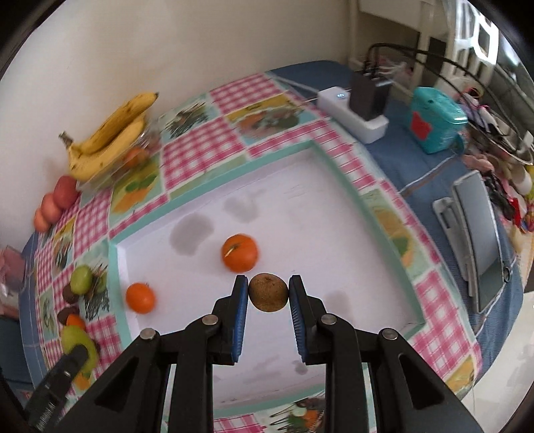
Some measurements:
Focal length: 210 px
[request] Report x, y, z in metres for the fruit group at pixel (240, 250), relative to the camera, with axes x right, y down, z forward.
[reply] (-0.021, 0.018, 0.168)
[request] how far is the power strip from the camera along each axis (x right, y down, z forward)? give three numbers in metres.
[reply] (0.094, -0.182, 0.237)
